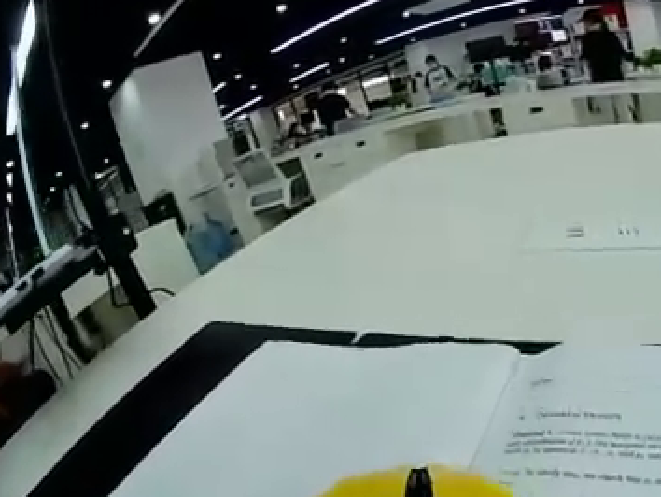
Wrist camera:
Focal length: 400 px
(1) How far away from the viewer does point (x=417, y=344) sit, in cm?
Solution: About 20.1 centimetres from the camera.
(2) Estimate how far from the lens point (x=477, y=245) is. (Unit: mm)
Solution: Roughly 302 millimetres.
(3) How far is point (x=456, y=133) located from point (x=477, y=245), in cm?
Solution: ~322.8 centimetres
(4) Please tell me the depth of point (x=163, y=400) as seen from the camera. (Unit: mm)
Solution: It's 260 millimetres away.
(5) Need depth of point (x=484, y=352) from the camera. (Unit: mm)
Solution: 166 millimetres, roughly.
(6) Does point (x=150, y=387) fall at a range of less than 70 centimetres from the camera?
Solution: yes
